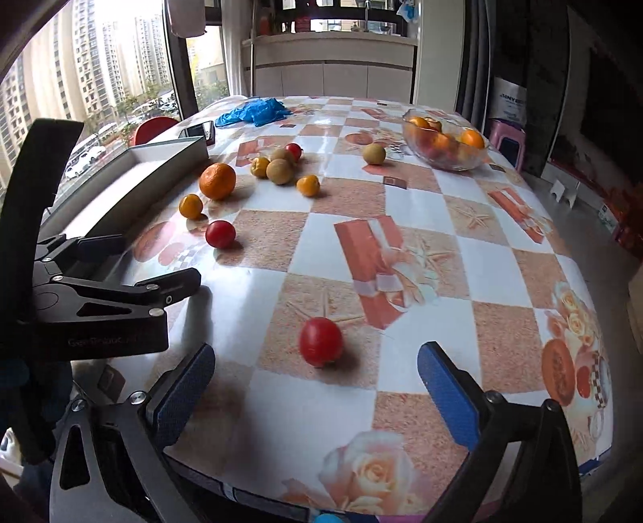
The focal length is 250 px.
Operator: If the image is revealed gradually from the bottom up, which of the small round tan-brown fruit at (280,169) or the red tomato at (320,338) appears first?
(A) the small round tan-brown fruit
(B) the red tomato
Robot: (B) the red tomato
Operator: Scanning this photo from bottom to top, which do you reach first, the red tomato at (320,338) or the small round tan-brown fruit at (280,169)?
(A) the small round tan-brown fruit
(B) the red tomato
Robot: (B) the red tomato
Operator: If a second camera were placed far out along the first camera's view direction, facing back at it, which object would it see as more distant, the small round tan-brown fruit at (280,169) or the red tomato at (320,338)?
(A) the red tomato
(B) the small round tan-brown fruit
Robot: (A) the red tomato
Operator: If you ran a tape measure from the lens to each object, which of the red tomato at (320,338) or the small round tan-brown fruit at (280,169) would give the larger reading?
(A) the red tomato
(B) the small round tan-brown fruit
Robot: (B) the small round tan-brown fruit
